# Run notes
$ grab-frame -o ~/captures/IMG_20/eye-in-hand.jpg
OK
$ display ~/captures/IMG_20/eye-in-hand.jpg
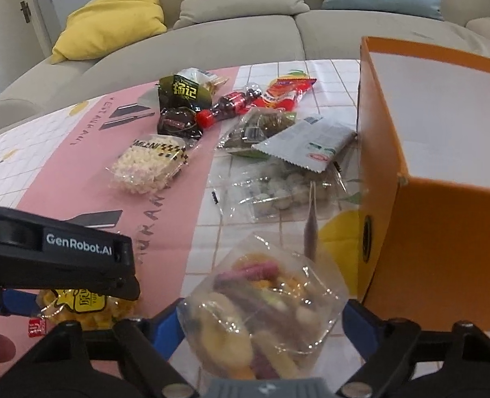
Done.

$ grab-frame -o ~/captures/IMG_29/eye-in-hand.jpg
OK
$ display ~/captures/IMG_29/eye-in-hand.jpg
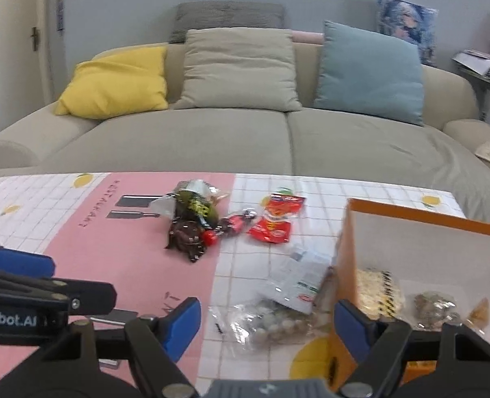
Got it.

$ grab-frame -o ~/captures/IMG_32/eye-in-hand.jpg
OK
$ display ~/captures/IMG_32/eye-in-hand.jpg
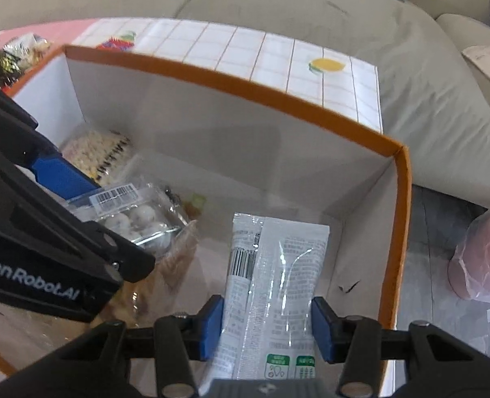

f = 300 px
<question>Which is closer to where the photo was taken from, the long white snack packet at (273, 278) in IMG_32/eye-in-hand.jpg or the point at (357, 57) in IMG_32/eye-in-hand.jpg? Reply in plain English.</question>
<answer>Should be the long white snack packet at (273, 278) in IMG_32/eye-in-hand.jpg.</answer>
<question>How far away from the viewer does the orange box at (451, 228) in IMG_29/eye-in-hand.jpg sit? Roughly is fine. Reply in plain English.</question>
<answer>It's 302mm away.</answer>
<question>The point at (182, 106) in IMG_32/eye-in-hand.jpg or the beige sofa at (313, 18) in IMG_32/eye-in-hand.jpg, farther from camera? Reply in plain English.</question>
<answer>The beige sofa at (313, 18) in IMG_32/eye-in-hand.jpg is further.</answer>
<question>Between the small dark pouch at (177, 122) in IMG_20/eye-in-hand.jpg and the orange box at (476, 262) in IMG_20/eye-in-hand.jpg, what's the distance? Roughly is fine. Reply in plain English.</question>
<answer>Best guess: 319mm.</answer>
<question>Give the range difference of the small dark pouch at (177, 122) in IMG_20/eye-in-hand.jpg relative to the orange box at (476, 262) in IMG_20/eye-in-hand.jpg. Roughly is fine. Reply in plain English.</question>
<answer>by 238mm</answer>
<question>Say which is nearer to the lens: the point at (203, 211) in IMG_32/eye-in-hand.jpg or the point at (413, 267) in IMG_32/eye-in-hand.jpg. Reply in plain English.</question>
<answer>The point at (203, 211) in IMG_32/eye-in-hand.jpg sits closer.</answer>
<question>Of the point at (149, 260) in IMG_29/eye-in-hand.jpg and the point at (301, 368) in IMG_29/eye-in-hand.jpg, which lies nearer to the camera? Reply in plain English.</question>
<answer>The point at (301, 368) in IMG_29/eye-in-hand.jpg is closer.</answer>
